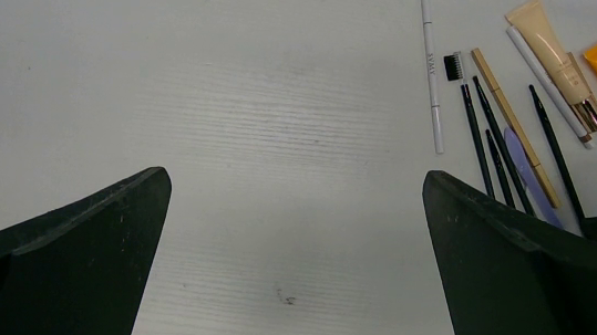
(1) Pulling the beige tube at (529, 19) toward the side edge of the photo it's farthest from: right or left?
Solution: left
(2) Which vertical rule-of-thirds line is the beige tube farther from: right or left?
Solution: left
